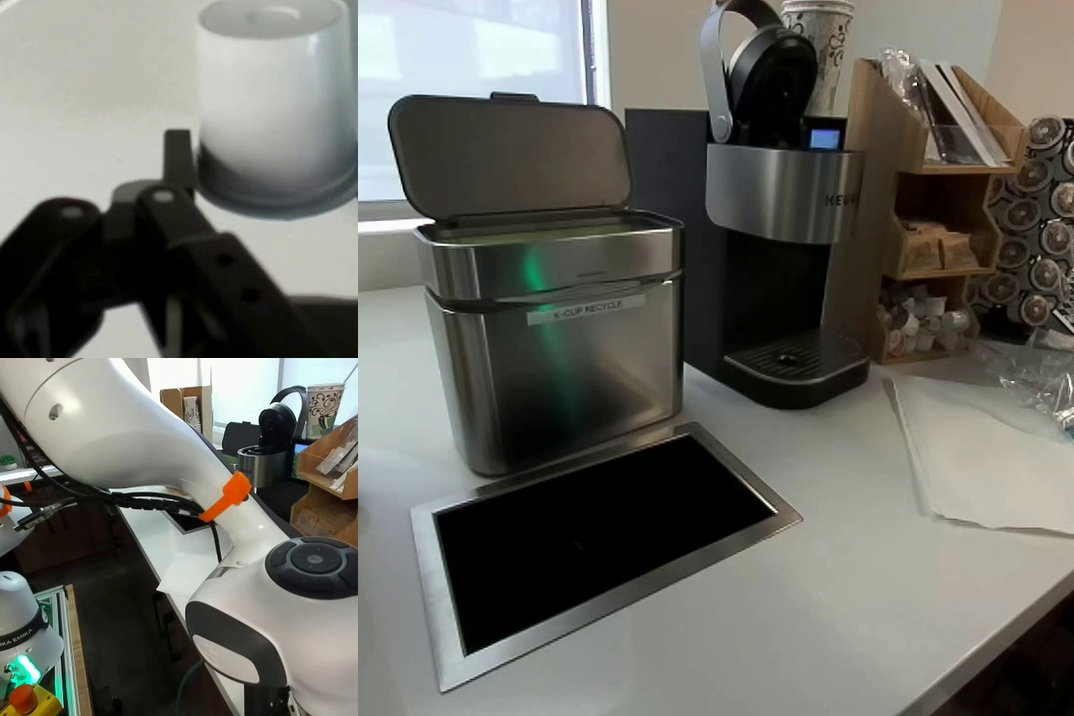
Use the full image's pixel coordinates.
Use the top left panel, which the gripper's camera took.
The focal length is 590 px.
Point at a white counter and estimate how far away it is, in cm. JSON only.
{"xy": [11, 134], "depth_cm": 20.2}
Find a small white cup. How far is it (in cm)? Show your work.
Location: (277, 95)
Edges: (199, 103), (352, 103)
Apparent size = 352 - 199 = 153 px
Physical size: about 3.9 cm
Depth = focal length * physical size / apparent size = 590 * 3.9 / 153 = 15.0 cm
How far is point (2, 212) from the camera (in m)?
0.23
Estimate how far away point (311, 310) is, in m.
0.09
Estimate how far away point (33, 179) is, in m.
0.21
